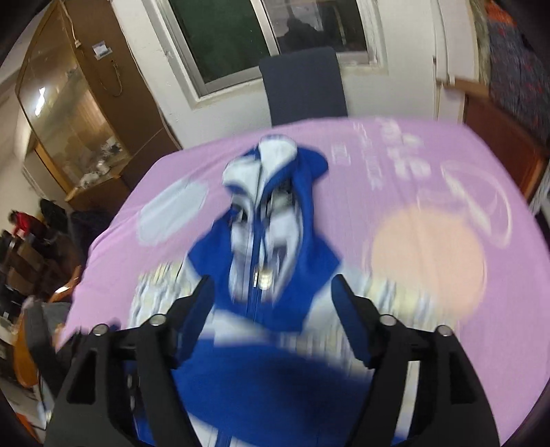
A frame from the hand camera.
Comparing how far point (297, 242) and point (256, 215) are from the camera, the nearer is point (297, 242).
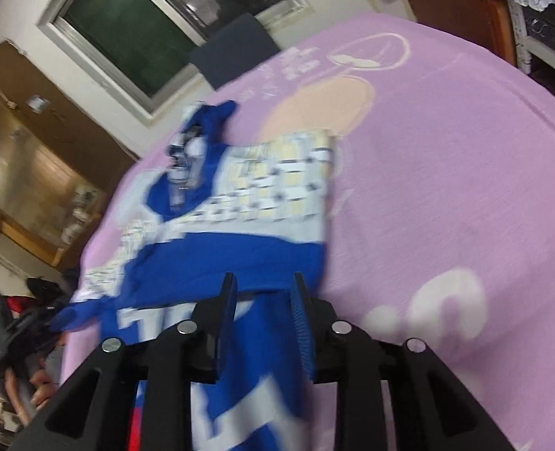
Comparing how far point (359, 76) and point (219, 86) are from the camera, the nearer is point (359, 76).
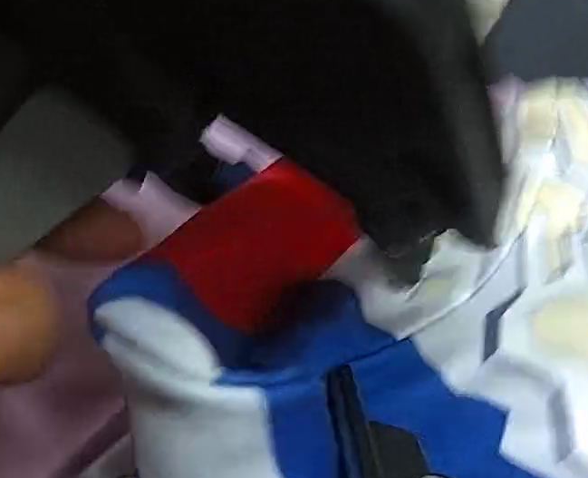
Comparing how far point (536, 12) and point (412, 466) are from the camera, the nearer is point (412, 466).
